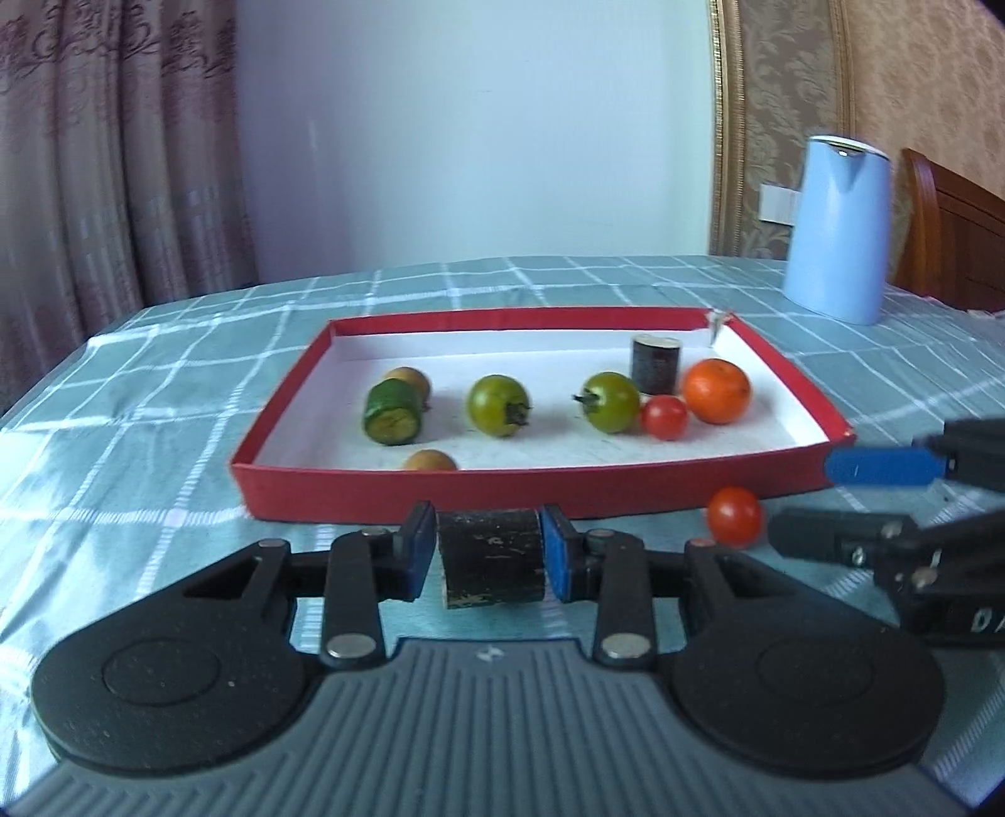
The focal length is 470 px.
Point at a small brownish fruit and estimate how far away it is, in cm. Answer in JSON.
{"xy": [412, 381], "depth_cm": 27.4}
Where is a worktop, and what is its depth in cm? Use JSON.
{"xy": [156, 388], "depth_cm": 33.0}
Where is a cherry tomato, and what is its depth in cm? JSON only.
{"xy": [664, 418], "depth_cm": 24.8}
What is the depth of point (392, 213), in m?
1.13
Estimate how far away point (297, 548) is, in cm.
19.1
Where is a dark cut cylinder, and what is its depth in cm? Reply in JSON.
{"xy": [490, 556], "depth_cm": 12.9}
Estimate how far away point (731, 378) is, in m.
0.26
